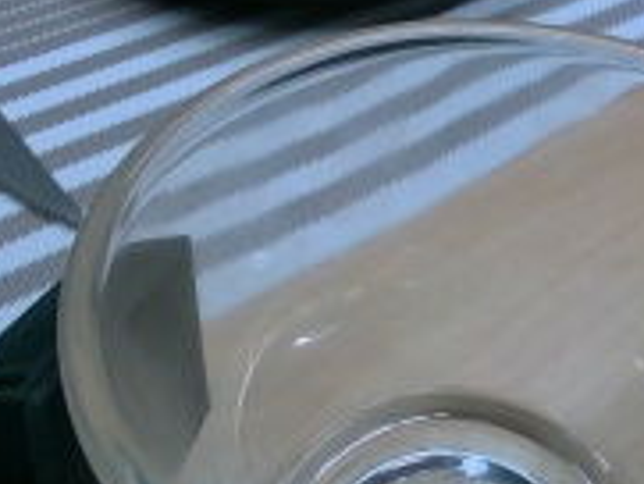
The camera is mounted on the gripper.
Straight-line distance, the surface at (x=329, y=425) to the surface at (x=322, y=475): 9 mm.
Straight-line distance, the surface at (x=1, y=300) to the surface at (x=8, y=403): 160 mm.
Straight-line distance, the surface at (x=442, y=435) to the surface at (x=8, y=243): 147 mm.
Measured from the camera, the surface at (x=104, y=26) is 311 mm away.
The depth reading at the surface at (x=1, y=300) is 215 mm.
